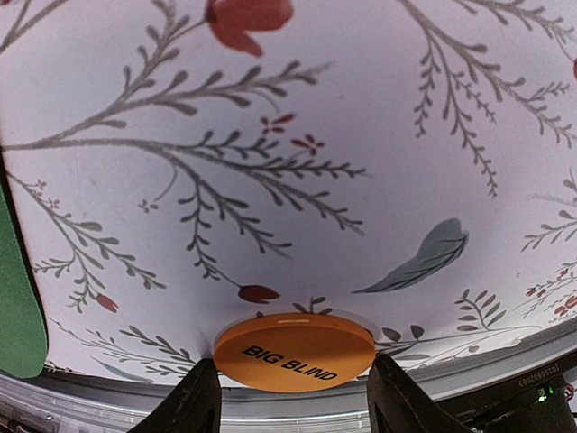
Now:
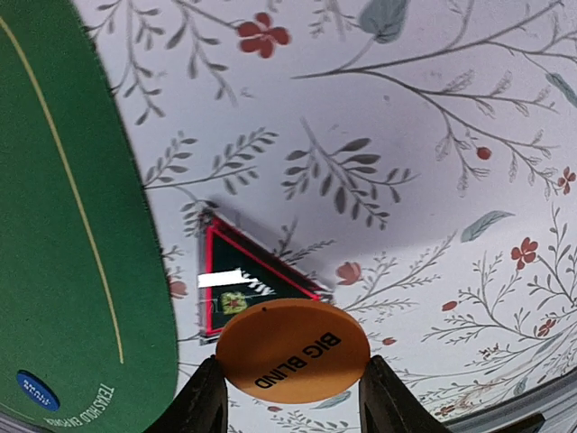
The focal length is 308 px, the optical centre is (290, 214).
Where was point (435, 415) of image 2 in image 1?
[555, 314]
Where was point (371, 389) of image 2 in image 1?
on the gripper
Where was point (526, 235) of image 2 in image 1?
out of view
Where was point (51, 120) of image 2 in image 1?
out of view
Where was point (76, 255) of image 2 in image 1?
out of view
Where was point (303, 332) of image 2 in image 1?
moved
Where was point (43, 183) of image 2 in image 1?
out of view
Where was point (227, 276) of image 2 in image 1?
out of view
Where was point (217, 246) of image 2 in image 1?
out of view
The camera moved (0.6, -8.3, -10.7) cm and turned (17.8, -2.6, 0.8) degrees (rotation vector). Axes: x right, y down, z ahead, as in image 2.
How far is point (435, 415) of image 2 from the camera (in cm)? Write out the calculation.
Match in image 1: (555, 314)
Lens distortion: too large to triangulate
Estimated depth ~ 17.3 cm
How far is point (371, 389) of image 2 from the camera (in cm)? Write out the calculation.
Match in image 1: it moves with the camera, so can't triangulate
Estimated depth ~ 8.3 cm
